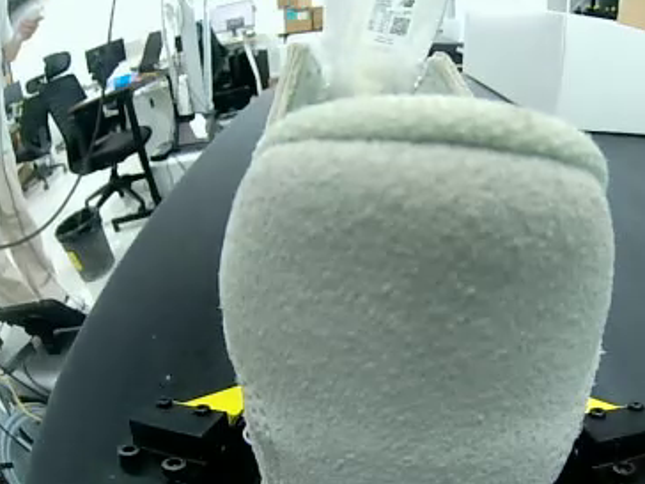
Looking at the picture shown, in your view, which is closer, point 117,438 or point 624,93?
point 117,438

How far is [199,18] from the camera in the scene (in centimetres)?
184.4

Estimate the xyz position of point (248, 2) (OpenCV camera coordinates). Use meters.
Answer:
(-1.007, -2.762, 3.711)

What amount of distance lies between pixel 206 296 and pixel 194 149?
5.856 ft

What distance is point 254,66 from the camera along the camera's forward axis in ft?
12.68

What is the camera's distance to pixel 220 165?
14.46 inches

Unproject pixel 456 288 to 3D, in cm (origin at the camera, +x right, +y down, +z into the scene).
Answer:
(1.8, 0.6, 4.8)

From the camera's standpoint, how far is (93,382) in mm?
159

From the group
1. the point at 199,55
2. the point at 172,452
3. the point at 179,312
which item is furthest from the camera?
the point at 199,55

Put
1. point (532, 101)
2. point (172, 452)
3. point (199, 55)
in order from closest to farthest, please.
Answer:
point (172, 452), point (532, 101), point (199, 55)

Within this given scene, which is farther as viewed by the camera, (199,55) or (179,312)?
(199,55)

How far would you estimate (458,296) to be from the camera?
0.05m

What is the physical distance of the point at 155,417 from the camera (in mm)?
76

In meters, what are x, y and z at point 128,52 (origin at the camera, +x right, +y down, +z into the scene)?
(-2.542, -2.300, 3.796)

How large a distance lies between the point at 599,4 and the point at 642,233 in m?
5.03

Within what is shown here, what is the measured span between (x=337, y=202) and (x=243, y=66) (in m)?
4.45

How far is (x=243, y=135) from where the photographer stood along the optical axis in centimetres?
44.0

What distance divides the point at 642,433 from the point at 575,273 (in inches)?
1.95

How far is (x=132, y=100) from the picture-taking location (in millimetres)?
1560

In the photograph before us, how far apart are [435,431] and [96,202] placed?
8.352 feet

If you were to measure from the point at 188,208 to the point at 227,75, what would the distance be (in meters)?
4.18

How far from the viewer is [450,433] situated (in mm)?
52

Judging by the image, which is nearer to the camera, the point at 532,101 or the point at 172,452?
the point at 172,452
